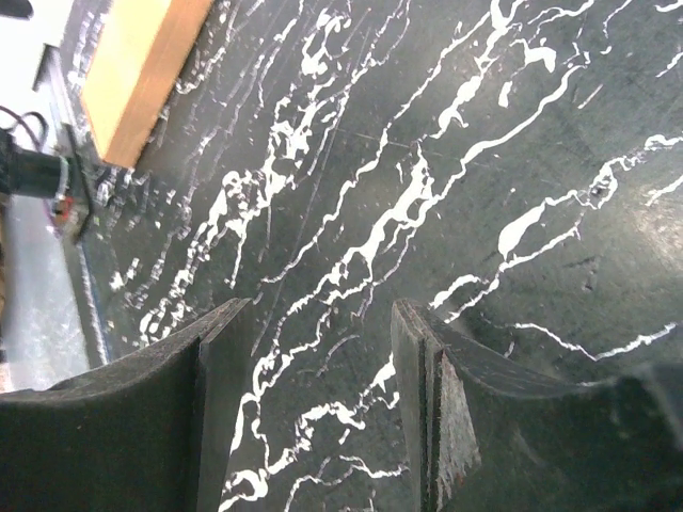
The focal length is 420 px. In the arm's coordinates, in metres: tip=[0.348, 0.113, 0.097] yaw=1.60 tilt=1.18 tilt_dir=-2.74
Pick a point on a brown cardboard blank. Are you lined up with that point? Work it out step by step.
Brown cardboard blank: pixel (147, 36)
Spot straight below the gripper: (430, 312)
Error right in the image ~ -0.254 m
Error up in the image ~ 0.256 m
Image right, in the arm's axes = (cos(yaw), sin(yaw)) = (cos(1.60), sin(1.60)) = (-0.029, 1.000)
Image up, in the arm's axes = (-sin(yaw), cos(yaw)) = (-1.000, -0.029)
Move = error right * image right + error up * image up = -0.254 * (-0.029, 1.000) + 0.256 * (-1.000, -0.029) = (-0.249, -0.261) m
New position = tip + move = (0.348, 0.113) + (-0.249, -0.261) = (0.099, -0.148) m
Length of the move = sqrt((-0.249)**2 + (-0.261)**2) = 0.361 m
Lined up (within 0.02 m)? 0.361 >= 0.02, so no
